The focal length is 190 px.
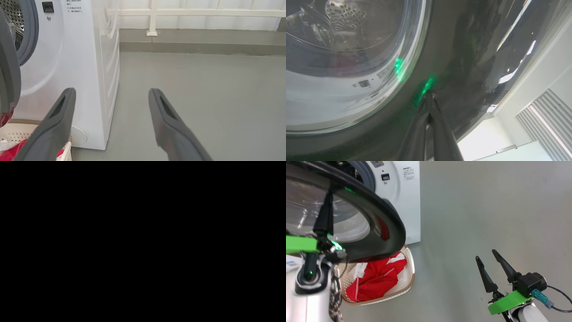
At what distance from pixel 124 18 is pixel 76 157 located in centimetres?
89.4

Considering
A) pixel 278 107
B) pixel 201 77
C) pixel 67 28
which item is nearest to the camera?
pixel 67 28

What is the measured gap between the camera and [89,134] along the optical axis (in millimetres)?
522

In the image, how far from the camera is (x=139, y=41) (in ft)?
3.685

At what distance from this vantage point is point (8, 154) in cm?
42.8

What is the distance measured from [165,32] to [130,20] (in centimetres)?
25.1

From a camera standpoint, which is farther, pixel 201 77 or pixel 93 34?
pixel 201 77

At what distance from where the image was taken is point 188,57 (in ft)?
3.817

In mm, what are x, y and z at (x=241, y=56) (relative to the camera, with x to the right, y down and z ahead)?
(571, -145, 1197)

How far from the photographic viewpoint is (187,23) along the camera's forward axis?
1.309 meters

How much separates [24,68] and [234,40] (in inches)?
48.00

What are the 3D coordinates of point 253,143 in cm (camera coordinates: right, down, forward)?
(34.5, 20.0, 67.5)

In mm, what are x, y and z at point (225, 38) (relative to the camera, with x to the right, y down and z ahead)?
(517, -271, 1268)

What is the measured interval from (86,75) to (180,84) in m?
0.616

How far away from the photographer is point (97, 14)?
1.175 ft

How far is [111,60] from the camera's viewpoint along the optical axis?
0.577 m

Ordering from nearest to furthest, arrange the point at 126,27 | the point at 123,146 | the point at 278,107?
the point at 123,146 → the point at 278,107 → the point at 126,27

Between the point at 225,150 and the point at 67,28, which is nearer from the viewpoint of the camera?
the point at 67,28

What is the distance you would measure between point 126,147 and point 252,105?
0.553 m

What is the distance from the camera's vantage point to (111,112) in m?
0.647

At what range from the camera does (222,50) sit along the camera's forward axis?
122.1cm

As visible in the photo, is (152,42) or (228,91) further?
(152,42)

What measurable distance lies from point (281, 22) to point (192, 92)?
921 mm
